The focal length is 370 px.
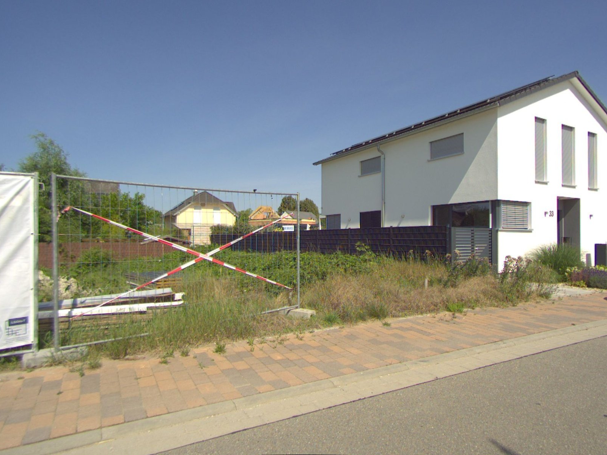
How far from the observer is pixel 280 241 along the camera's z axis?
20.9 meters

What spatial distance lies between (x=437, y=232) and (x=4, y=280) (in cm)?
1057

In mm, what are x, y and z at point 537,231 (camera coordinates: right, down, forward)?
(8591, 151, 13696)

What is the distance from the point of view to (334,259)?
10.2 m

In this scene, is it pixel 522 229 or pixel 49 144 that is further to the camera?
pixel 49 144

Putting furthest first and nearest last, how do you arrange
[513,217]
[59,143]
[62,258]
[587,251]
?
1. [59,143]
2. [62,258]
3. [587,251]
4. [513,217]

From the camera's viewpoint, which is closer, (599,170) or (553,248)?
(553,248)

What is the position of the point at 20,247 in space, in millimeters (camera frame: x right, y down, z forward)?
(-2899, 193, 3841)

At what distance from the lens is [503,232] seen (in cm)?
1267

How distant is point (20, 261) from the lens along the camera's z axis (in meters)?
3.85

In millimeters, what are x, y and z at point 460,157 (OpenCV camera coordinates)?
(5742, -2438, 13619)

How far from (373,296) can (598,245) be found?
42.7ft

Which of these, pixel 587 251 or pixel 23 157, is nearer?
pixel 587 251

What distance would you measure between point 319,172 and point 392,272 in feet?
43.2

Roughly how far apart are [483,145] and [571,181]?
512 centimetres

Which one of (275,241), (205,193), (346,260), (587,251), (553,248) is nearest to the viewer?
(346,260)

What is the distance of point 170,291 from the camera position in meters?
6.70

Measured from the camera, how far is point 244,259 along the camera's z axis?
16459mm

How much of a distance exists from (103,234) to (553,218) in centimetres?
3335

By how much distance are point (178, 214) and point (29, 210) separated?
162ft

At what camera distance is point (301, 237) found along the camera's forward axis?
62.0 ft

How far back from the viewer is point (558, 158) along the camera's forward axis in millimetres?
14642

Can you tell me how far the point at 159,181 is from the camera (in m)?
4.70
